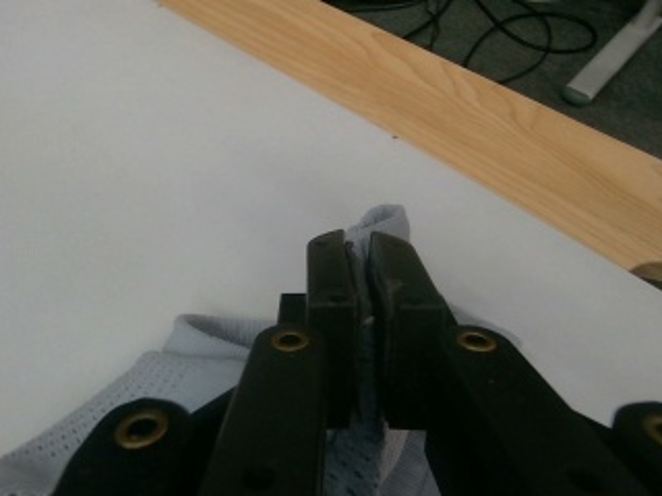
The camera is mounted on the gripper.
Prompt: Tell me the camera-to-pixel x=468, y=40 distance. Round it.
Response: about 51 inches

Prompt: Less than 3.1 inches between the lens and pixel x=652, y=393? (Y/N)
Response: N

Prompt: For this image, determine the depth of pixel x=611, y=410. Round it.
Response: about 7 inches

